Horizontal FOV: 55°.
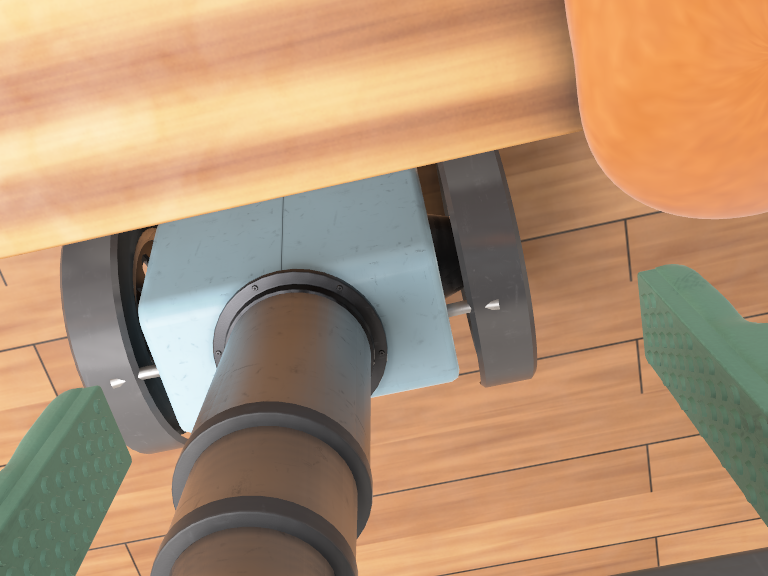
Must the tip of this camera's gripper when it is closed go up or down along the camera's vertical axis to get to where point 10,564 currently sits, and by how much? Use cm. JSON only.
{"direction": "down", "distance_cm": 2.5}

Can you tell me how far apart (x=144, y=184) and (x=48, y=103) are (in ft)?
0.194

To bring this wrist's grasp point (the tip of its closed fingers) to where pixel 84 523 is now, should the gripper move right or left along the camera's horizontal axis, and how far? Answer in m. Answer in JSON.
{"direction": "left", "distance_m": 0.053}

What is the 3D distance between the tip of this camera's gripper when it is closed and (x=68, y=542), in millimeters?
64

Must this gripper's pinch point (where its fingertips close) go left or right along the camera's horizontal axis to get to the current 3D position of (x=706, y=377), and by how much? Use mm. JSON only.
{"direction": "right", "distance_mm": 54}

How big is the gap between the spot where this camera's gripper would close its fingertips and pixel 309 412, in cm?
43.8

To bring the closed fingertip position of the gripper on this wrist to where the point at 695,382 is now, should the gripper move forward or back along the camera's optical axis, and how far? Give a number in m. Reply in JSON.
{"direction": "back", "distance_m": 0.032}

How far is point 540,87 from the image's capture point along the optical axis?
14.36 inches

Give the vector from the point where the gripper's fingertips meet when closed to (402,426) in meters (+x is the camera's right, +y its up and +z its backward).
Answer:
(0.036, -0.231, -1.164)

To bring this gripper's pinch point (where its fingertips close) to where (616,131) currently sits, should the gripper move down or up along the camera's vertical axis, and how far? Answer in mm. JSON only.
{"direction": "up", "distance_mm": 90}

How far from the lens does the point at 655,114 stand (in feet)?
1.101

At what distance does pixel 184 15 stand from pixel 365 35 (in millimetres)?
87

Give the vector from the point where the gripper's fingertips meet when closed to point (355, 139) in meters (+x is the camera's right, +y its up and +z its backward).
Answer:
(-0.012, 0.093, -0.222)

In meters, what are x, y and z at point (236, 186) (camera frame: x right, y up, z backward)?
(-0.077, 0.053, -0.382)

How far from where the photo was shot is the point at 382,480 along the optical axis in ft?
4.466

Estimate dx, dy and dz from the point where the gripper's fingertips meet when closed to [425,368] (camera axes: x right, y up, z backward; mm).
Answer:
(50, -76, -696)

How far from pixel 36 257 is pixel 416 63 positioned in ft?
3.294

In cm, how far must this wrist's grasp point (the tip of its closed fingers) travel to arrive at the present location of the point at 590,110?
23.7

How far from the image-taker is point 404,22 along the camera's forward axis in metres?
0.352

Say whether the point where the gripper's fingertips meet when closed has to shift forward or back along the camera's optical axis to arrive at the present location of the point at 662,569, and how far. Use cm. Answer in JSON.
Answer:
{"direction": "back", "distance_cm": 9.1}
